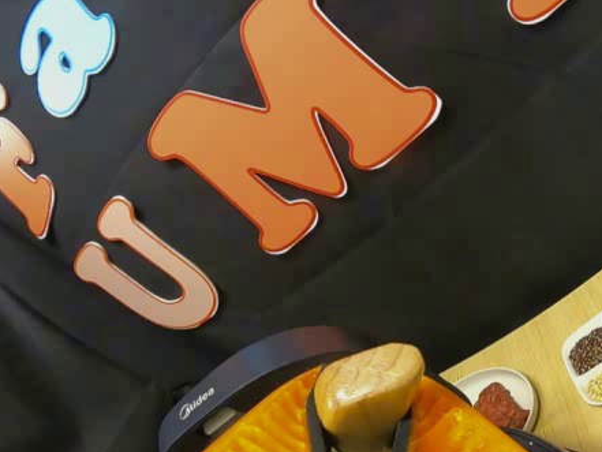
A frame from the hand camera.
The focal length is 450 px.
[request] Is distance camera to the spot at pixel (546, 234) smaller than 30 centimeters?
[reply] No
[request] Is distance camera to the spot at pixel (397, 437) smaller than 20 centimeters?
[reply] Yes
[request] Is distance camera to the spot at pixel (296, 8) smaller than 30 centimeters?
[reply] No
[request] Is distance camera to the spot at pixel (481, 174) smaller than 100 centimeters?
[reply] Yes
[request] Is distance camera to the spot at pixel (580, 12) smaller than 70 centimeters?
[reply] Yes
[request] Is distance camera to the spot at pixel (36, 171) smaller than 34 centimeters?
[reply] No
